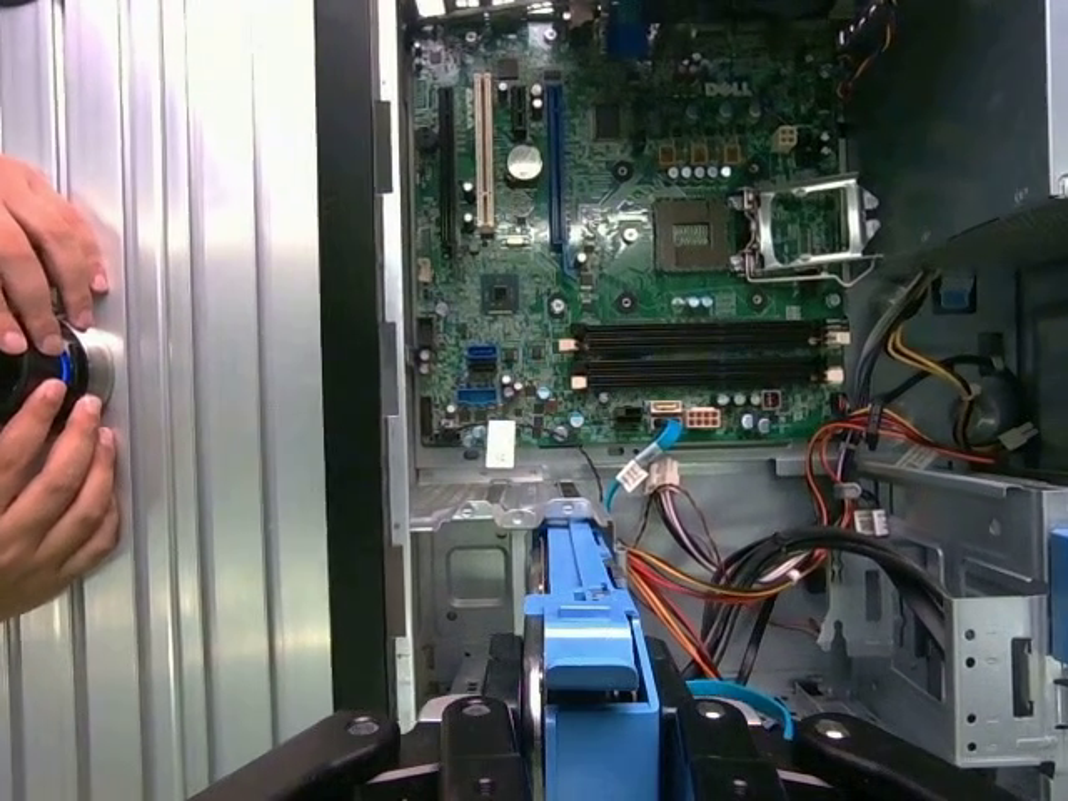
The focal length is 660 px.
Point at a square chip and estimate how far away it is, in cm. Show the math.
Location: (688, 226)
Edge pixels: (654, 237), (726, 233)
Size in the image = √((726 - 654)² + (237 - 233)²) = 72 px
True size ≈ 4.1 cm
Distance from the camera = focal length · true size / size in the image = 660 · 4.1 / 72 = 37.6 cm
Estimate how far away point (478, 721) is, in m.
0.105
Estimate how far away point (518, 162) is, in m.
0.370
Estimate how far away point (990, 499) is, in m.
0.257
